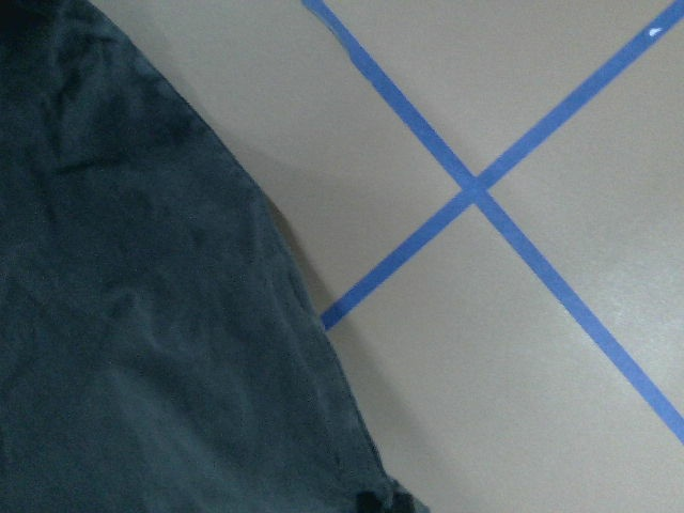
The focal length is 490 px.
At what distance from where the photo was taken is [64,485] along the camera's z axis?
283mm

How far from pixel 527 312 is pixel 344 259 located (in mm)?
113

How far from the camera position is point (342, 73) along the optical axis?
28.2cm

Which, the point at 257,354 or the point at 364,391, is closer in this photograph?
the point at 257,354

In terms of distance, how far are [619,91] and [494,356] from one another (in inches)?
6.53

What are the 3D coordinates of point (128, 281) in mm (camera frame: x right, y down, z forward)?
(-124, 15, 287)

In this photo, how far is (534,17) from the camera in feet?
0.892

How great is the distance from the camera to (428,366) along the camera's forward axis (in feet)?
0.984

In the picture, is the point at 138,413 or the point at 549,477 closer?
the point at 138,413

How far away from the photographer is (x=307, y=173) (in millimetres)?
290

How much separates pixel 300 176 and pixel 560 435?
0.221 m

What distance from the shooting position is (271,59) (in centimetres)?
28.3

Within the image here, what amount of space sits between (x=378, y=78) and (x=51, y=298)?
228 millimetres

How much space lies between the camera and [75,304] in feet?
0.939

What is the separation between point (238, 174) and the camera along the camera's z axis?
0.938 feet

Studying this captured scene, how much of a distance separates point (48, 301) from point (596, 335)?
0.322 meters

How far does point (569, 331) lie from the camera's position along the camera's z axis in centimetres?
29.3

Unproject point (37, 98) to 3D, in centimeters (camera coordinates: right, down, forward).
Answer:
(-17.8, -9.1, 28.6)

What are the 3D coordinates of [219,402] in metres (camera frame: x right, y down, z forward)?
(-0.069, 0.082, 0.275)

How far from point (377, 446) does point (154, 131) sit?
23.2 cm

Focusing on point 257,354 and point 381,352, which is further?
point 381,352
